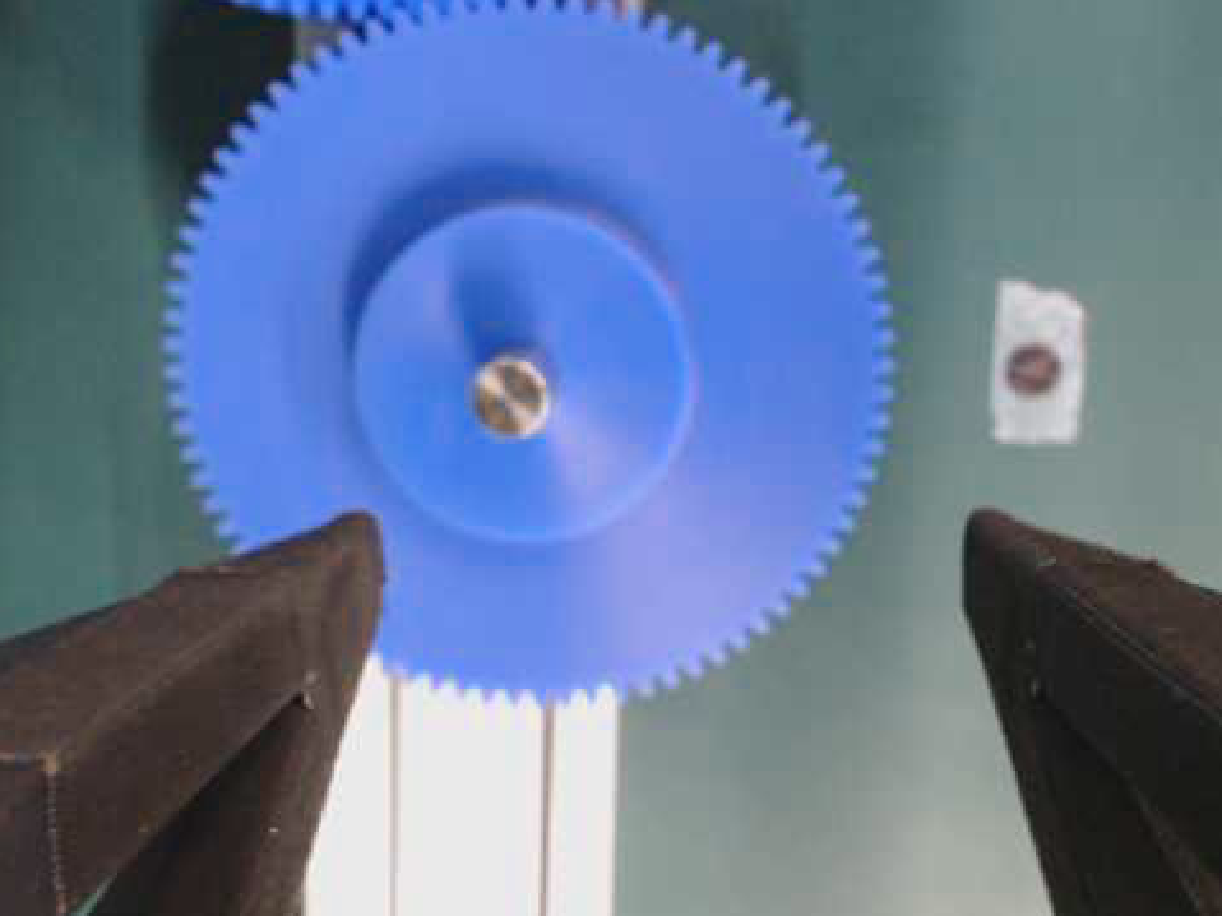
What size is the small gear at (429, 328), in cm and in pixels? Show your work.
Physical size ≈ 12.3 cm
Opposite edges: (173, 286), (885, 404)
Size in the image = sqrt((885 - 173)^2 + (404 - 286)^2) = 722 px
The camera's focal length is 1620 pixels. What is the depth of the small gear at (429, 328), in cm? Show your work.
Distance = focal length * physical size / size in the image = 1620 * 12.3 / 722 = 27.6 cm
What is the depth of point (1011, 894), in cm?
35.6
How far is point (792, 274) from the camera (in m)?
0.27
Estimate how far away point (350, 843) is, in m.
0.34
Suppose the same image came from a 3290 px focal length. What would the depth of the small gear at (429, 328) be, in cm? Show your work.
Distance = focal length * physical size / size in the image = 3290 * 12.3 / 722 = 56.0 cm
